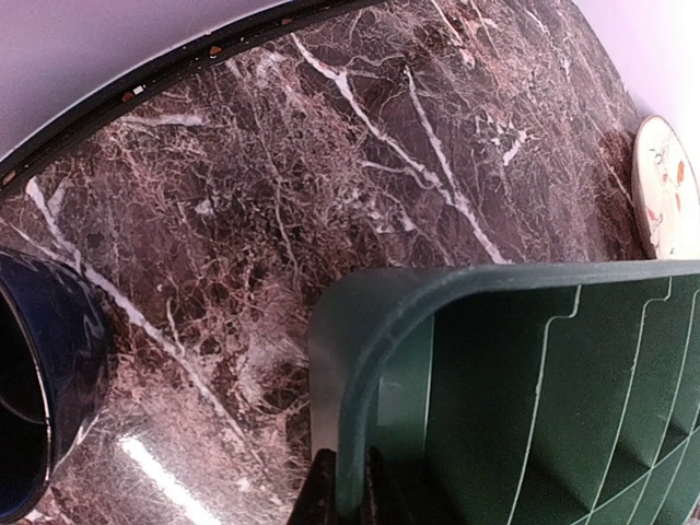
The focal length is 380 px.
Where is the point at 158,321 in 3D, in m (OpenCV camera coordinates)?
(-0.084, 0.026, 0.157)

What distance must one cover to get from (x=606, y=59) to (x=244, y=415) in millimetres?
470

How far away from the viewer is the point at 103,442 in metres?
0.143

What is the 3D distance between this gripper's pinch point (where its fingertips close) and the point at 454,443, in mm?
85

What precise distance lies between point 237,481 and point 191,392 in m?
0.053

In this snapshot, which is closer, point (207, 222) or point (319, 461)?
point (319, 461)

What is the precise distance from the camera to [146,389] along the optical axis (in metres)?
0.153

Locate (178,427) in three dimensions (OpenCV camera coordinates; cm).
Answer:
(-7.7, 7.8, 15.6)

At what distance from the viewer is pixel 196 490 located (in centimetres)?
15.5

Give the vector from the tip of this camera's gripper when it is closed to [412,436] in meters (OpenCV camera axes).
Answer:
(0.035, 0.035, 0.085)

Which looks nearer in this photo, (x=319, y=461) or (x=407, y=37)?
(x=319, y=461)

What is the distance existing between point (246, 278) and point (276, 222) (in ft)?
0.099

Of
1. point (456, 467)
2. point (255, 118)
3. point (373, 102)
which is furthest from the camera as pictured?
point (373, 102)

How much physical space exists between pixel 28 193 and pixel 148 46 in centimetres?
11.7

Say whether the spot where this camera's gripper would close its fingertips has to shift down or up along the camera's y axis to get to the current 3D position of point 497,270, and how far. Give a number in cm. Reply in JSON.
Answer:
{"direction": "up", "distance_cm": 5.3}

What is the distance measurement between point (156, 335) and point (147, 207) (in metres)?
0.060

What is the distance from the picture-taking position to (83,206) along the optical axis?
5.82 inches

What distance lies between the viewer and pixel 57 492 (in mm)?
130

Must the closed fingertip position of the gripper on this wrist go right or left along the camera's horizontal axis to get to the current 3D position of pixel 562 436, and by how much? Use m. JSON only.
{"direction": "right", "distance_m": 0.105}

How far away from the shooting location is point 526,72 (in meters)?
0.245

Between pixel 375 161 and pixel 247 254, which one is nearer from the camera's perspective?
pixel 247 254

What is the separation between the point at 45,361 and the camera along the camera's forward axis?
0.072 meters

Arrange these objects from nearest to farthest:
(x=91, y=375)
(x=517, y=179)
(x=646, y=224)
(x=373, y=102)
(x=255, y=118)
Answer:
(x=91, y=375) → (x=255, y=118) → (x=373, y=102) → (x=517, y=179) → (x=646, y=224)

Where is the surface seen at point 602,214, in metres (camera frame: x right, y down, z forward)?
(0.222, -0.041, 0.264)

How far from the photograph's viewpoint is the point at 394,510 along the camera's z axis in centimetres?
6.1

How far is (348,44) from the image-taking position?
0.645 ft

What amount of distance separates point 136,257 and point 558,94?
327 millimetres
